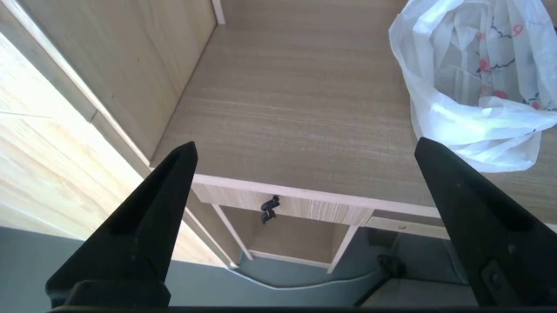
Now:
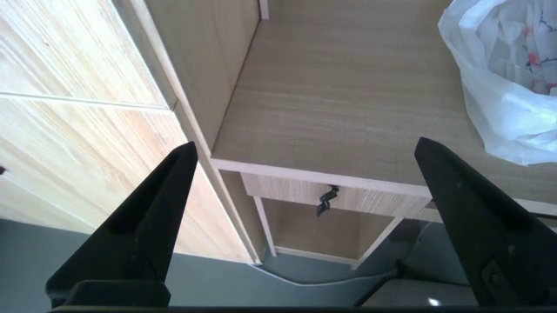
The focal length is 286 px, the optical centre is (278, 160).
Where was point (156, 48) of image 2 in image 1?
[57, 61]
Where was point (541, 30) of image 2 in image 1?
[492, 36]
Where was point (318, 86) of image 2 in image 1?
[265, 93]
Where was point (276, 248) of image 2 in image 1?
[250, 252]
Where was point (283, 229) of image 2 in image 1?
[257, 233]
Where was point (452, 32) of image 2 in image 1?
[404, 38]
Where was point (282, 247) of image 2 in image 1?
[256, 251]
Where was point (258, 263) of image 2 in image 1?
[234, 266]
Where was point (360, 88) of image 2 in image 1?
[308, 95]
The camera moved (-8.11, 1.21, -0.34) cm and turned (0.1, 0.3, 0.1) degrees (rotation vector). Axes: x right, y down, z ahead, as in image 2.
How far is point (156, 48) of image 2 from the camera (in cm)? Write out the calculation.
Match in image 1: (57, 61)
Lens distortion: small
Without the rotation = (57, 61) rotated by (-0.1, -0.3, -0.1) degrees = (55, 62)
Disparity in x = 55 - 156 = -101 px
Pixels from centre = 55 - 278 = -223 px
Depth = (focal length × move right - pixels from centre × move ahead) / disparity = (286 × (-8.11) - (-223) × (-0.34)) / (-101) = (-2319.46 - 75.82) / (-101) = -2395.28 / (-101) = 23.7 cm
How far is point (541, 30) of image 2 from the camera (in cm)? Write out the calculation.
Match in image 1: (492, 36)
Lens distortion: small
Without the rotation = (492, 36) rotated by (-0.1, -0.3, -0.1) degrees = (489, 37)
Disparity in x = 489 - 541 = -52 px
Pixels from centre = 489 - 278 = 211 px
Depth = (focal length × move right - pixels from centre × move ahead) / disparity = (286 × (-8.11) - 211 × (-0.34)) / (-52) = (-2319.46 - (-71.74)) / (-52) = -2247.72 / (-52) = 43.2 cm
